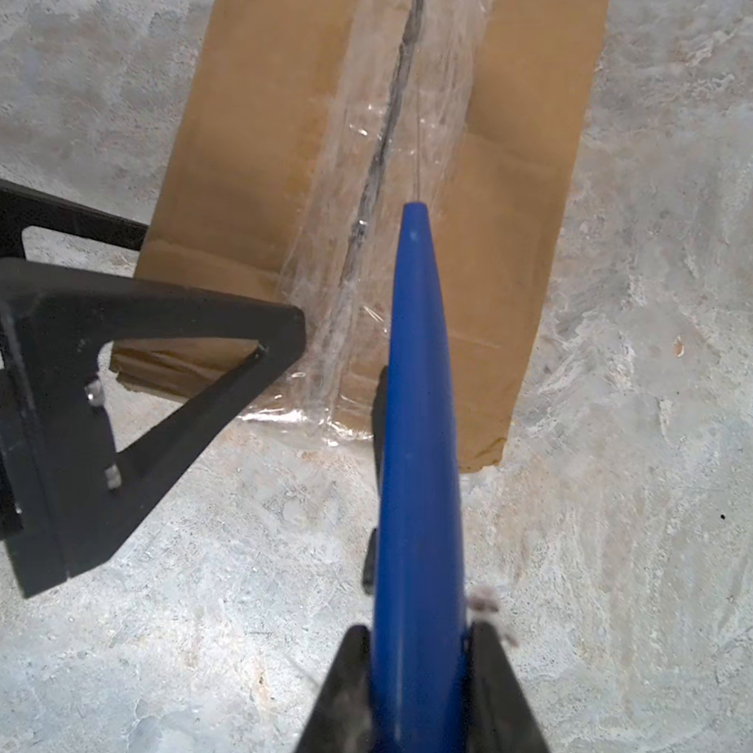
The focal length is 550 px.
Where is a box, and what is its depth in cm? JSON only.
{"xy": [396, 72], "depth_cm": 18.4}
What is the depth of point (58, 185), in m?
0.327
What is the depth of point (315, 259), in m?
0.177
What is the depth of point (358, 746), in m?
0.062
